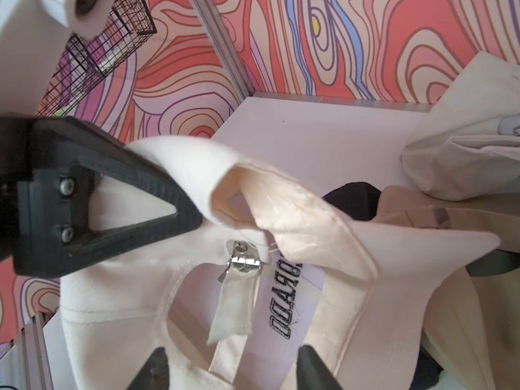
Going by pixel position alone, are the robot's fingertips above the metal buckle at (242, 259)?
no
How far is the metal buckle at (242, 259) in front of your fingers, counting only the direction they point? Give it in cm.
6.3
